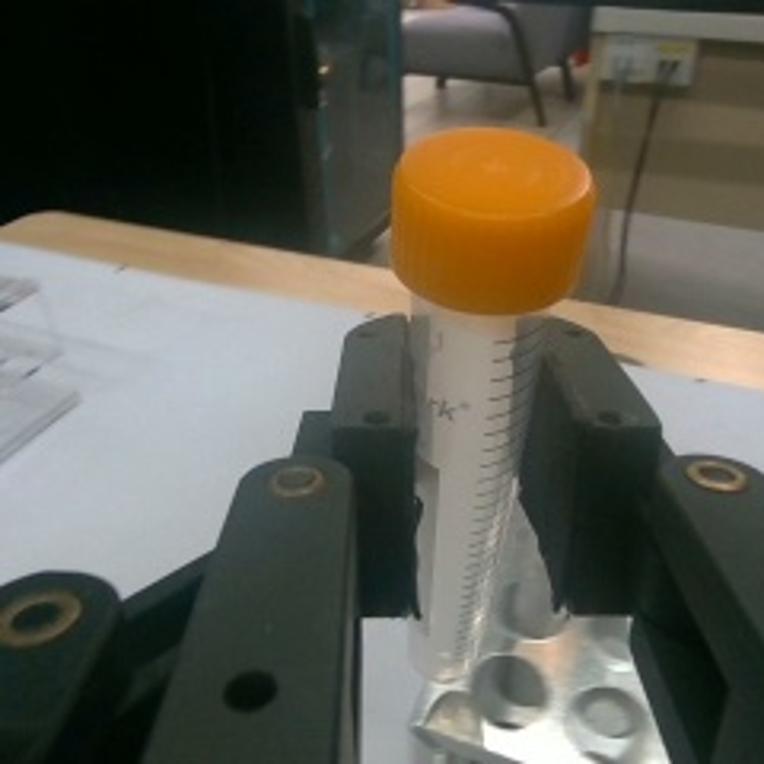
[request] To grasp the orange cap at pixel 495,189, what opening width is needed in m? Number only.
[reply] 0.020
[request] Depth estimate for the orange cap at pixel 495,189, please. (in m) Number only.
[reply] 0.066
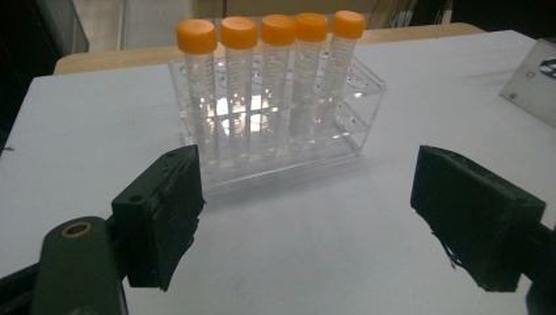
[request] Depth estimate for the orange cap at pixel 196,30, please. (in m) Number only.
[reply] 0.146
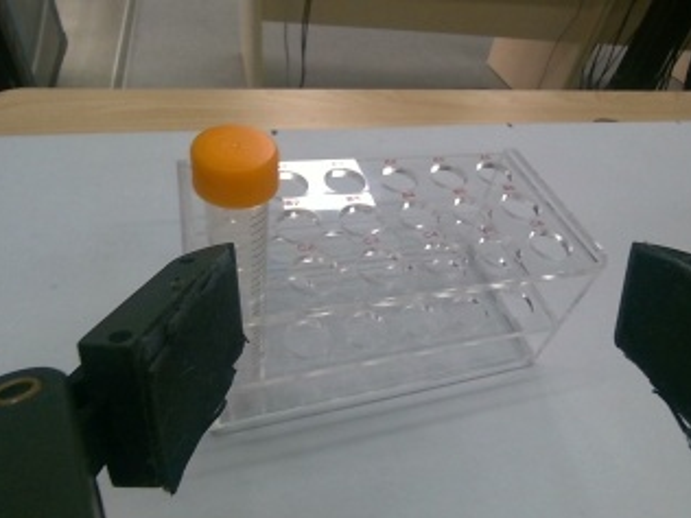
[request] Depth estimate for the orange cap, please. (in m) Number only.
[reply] 0.112
